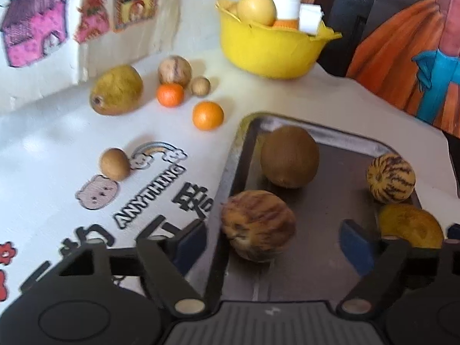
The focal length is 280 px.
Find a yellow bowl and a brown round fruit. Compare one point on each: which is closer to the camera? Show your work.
Yellow bowl: at (270, 47), depth ≈ 40.1 cm
Brown round fruit: at (290, 156), depth ≈ 25.3 cm
Compare the depths: 25.3 < 40.1
Closer: brown round fruit
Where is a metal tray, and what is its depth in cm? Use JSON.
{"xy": [324, 257], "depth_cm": 21.9}
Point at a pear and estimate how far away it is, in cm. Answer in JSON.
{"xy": [116, 89], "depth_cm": 26.1}
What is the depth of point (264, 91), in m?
0.427
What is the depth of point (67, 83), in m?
0.243
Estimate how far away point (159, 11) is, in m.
0.339
